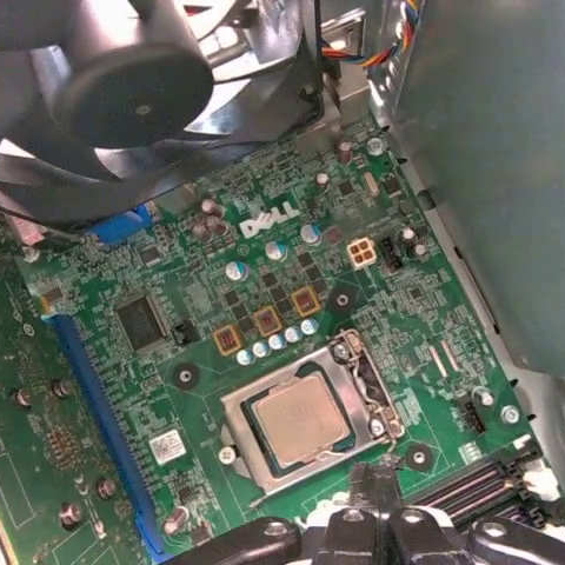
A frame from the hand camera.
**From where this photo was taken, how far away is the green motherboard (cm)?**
20.7cm

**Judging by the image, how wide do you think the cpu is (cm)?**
3.2cm

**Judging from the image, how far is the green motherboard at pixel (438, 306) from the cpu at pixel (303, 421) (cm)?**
7.7cm

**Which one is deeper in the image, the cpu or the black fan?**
the cpu

